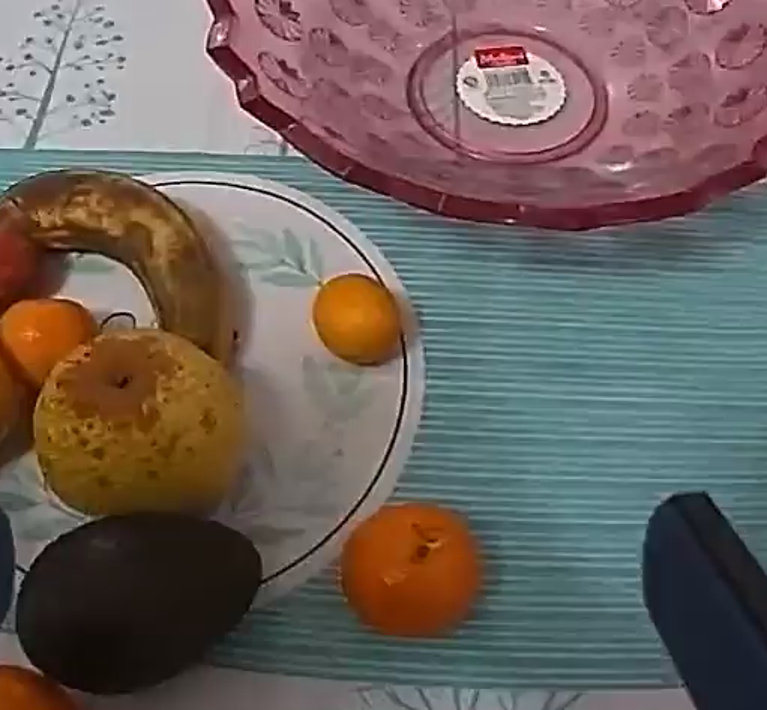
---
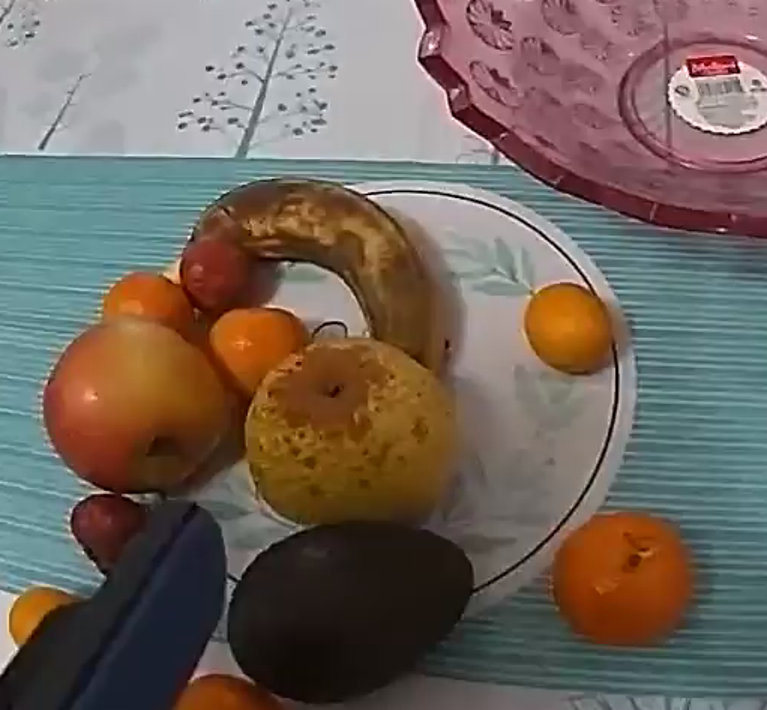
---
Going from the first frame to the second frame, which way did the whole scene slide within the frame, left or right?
right
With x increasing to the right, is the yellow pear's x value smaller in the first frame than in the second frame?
yes
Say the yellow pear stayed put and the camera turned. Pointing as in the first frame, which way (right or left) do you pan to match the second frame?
left
